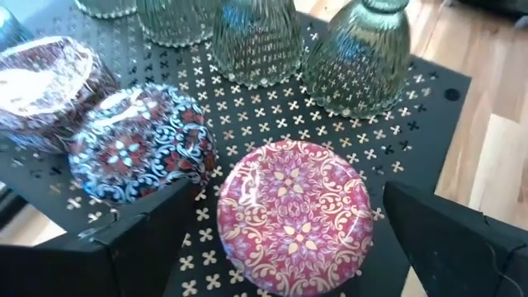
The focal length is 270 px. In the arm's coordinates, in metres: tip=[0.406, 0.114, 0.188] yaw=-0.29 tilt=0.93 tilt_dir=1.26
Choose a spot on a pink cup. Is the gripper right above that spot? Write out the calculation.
Pink cup: pixel (293, 215)
Where the gripper would land: (290, 198)
Gap right in the picture ≈ 0.000 m
Gap up in the picture ≈ -0.010 m
Picture right, in the arm's axes = (cos(yaw), sin(yaw)) = (cos(-0.29), sin(-0.29)) = (0.958, -0.286)
Picture up, in the arm's axes = (-sin(yaw), cos(yaw)) = (0.286, 0.958)
Move = gap right × picture right + gap up × picture up = 0.000 × (0.958, -0.286) + (-0.010) × (0.286, 0.958) = (-0.003, -0.010) m
Target = tip + move = (0.406, 0.114) + (-0.003, -0.010) = (0.403, 0.104) m
Distance to move = √((-0.003)² + (-0.010)²) = 0.010 m
Lined up (within 0.02 m)? 0.010 < 0.02, so yes
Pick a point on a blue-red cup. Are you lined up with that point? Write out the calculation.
Blue-red cup: pixel (136, 148)
Where the gripper would land: (290, 198)
Gap right in the picture ≈ -0.063 m
Gap up in the picture ≈ 0.017 m
Picture right, in the arm's axes = (cos(yaw), sin(yaw)) = (cos(-0.29), sin(-0.29)) = (0.958, -0.286)
Picture up, in the arm's axes = (-sin(yaw), cos(yaw)) = (0.286, 0.958)
Move = gap right × picture right + gap up × picture up = -0.063 × (0.958, -0.286) + 0.017 × (0.286, 0.958) = (-0.055, 0.034) m
Target = tip + move = (0.406, 0.114) + (-0.055, 0.034) = (0.351, 0.148) m
Distance to move = √((-0.055)² + 0.034²) = 0.065 m
Lined up (within 0.02 m)? 0.065 ≥ 0.02, so no
